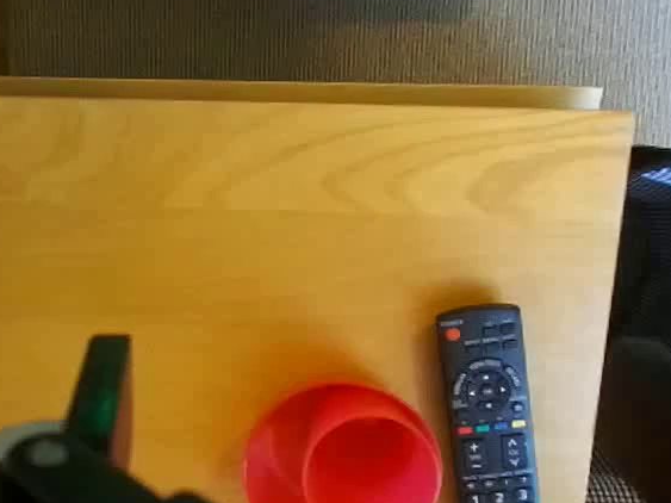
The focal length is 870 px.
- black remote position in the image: (492, 432)
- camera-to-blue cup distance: Can't see any blue cup
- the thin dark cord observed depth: Not in frame
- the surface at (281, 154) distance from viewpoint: 21.3 in
